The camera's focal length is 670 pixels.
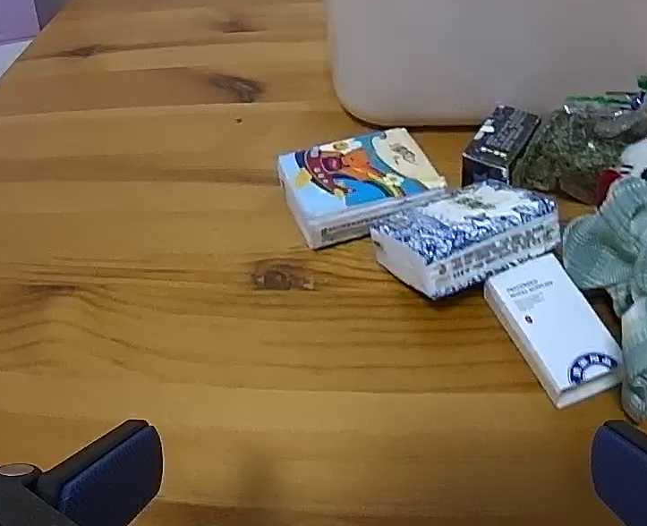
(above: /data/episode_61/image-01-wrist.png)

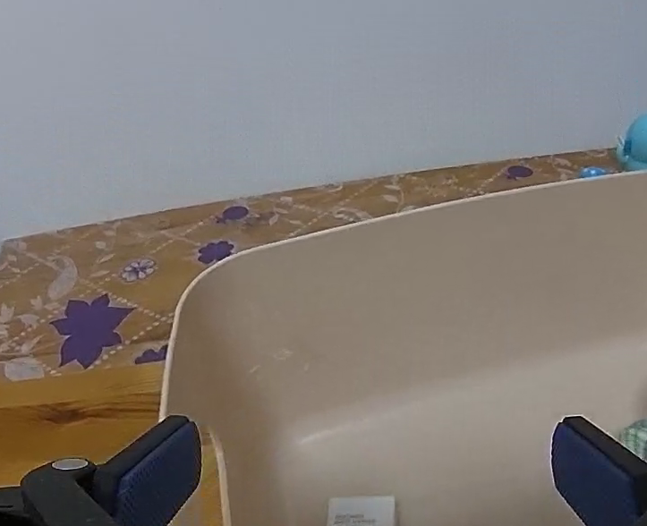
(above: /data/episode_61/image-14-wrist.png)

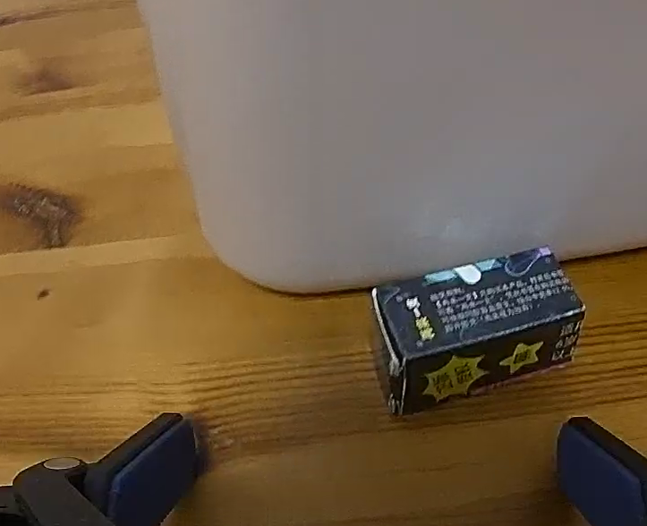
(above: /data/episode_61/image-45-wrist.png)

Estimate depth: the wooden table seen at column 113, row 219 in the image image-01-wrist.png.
32.0 cm

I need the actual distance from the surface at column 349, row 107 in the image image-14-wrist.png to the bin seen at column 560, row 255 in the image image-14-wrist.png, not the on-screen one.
27.6 cm

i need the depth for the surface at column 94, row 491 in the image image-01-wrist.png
11.0 cm

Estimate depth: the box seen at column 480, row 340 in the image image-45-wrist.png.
15.4 cm

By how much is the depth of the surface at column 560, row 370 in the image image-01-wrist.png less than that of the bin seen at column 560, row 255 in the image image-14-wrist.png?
10.8 cm

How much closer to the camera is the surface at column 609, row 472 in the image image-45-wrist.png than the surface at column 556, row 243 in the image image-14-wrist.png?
21.6 cm

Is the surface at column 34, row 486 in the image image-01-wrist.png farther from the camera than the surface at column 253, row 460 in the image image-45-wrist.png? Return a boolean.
false

